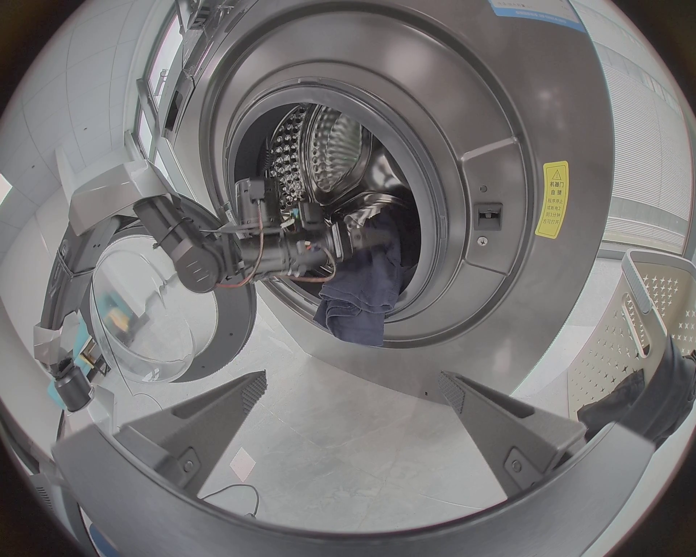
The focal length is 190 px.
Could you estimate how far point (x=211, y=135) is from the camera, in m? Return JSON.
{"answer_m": 0.189}
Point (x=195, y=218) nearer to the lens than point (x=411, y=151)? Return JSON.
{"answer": false}
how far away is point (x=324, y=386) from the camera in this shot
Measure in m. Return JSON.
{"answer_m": 0.529}
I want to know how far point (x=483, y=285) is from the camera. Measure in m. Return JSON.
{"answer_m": 0.153}
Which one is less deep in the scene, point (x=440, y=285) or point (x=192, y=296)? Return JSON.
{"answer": "point (x=440, y=285)"}
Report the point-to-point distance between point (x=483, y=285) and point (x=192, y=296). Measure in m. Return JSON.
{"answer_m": 0.427}
